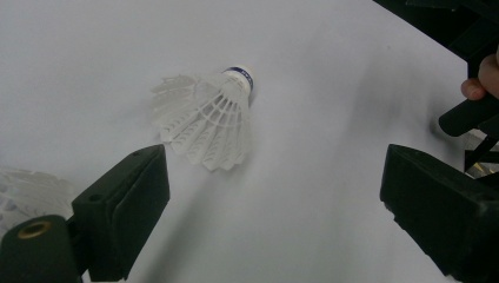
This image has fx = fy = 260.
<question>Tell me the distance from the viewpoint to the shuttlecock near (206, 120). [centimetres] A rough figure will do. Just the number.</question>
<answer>18</answer>
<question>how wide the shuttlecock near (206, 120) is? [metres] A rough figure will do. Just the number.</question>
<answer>0.07</answer>
